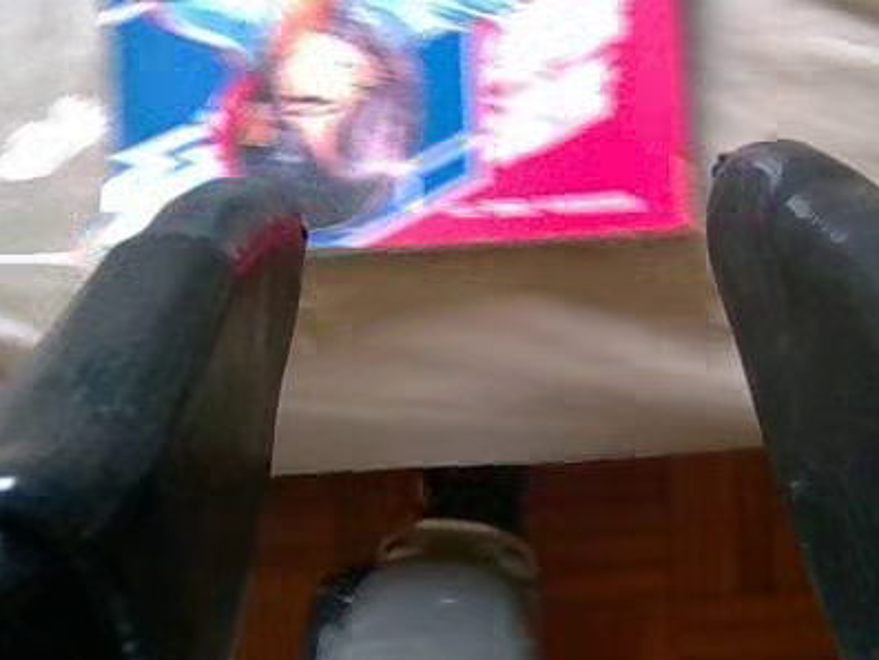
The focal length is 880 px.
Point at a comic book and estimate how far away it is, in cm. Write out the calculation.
Pixel: (393, 3)
Opposite edges: (102, 17), (678, 17)
Apparent size = 678 - 102 = 576 px
Physical size ≈ 14.6 cm
Distance from the camera = focal length × physical size / apparent size = 880 × 14.6 / 576 = 22.3 cm
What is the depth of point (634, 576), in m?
0.805
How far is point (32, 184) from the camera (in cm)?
23.6
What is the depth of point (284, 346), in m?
0.092
